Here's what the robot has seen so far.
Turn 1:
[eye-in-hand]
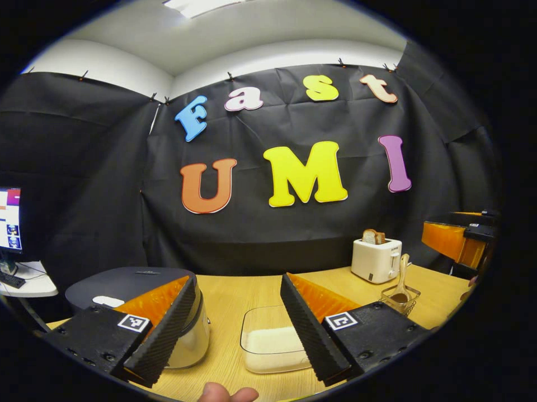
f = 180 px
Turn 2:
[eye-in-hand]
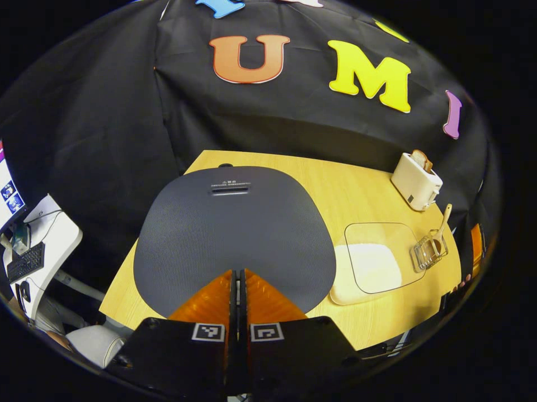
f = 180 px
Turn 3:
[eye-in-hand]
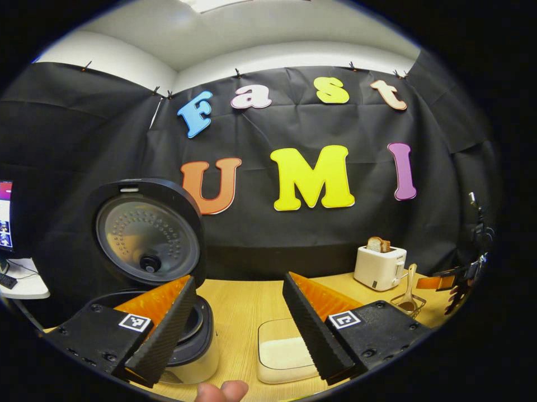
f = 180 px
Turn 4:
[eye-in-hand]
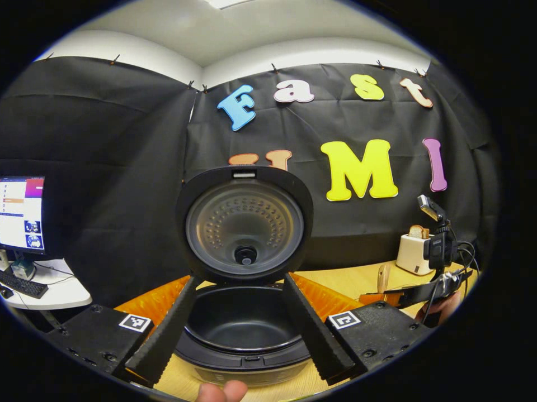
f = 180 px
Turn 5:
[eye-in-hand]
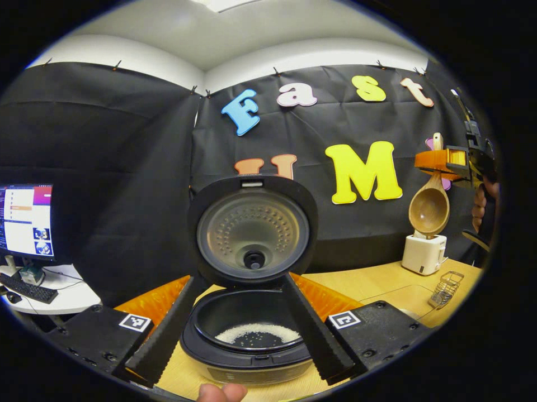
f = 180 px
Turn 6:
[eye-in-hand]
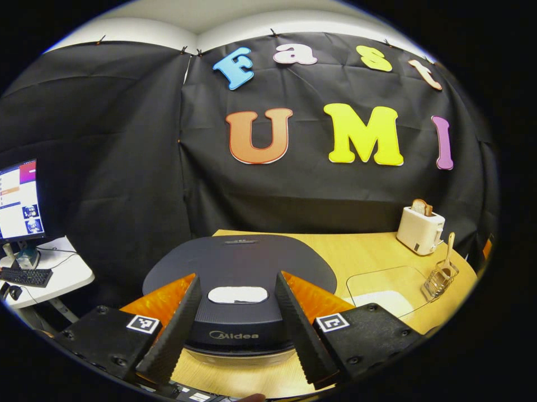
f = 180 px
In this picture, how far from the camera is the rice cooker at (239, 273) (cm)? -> 16.4 cm
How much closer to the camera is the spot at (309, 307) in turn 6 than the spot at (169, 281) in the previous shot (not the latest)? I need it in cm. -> 64.7 cm
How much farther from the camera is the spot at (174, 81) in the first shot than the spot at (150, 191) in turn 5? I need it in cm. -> 61.3 cm
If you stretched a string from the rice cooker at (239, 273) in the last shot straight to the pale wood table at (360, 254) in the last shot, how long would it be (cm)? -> 51.4 cm
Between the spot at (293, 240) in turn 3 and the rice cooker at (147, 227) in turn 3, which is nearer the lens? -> the rice cooker at (147, 227) in turn 3
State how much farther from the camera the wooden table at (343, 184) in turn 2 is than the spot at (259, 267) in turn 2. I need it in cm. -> 42.0 cm
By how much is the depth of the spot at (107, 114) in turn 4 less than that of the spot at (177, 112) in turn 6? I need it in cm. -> 30.2 cm
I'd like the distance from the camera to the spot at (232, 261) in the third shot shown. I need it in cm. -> 68.6 cm
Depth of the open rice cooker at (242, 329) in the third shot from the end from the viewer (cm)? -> 24.6 cm
